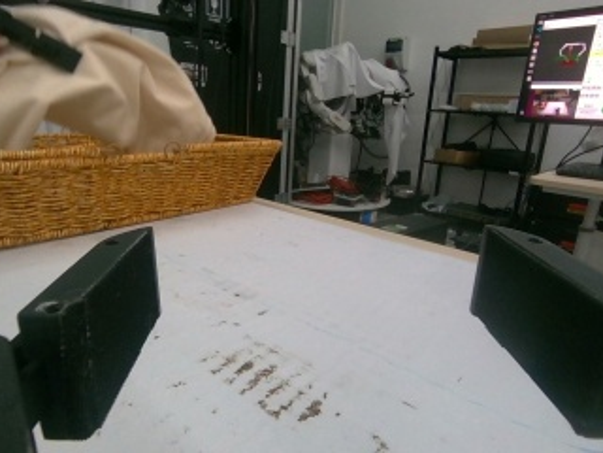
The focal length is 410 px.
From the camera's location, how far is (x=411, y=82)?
316.9 cm

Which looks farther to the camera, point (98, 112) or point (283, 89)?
point (283, 89)

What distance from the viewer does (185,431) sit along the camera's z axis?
0.17 meters

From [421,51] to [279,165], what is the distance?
1.44 metres

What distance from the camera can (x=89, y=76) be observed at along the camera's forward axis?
0.37 m

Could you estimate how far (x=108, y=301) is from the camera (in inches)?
2.92

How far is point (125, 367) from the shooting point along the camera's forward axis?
3.19 inches

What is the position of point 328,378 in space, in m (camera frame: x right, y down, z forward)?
(0.014, 0.078, 0.211)

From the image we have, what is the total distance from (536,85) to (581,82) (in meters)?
0.13

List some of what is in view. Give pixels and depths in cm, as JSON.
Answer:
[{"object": "basket", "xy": [85, 185], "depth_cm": 37.4}, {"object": "cloth", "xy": [97, 89], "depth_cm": 37.7}, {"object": "monitor", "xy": [600, 65], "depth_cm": 132.5}]

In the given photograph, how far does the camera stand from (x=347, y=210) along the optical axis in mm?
2846

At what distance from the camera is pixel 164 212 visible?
46.4 cm

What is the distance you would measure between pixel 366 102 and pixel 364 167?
1.969ft

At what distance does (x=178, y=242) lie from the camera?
0.40m

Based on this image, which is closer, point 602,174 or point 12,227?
point 12,227

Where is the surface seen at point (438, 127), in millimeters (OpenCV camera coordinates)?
(1016, -740, 3118)

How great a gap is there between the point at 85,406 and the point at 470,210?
3.13 m

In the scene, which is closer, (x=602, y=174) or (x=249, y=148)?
(x=249, y=148)
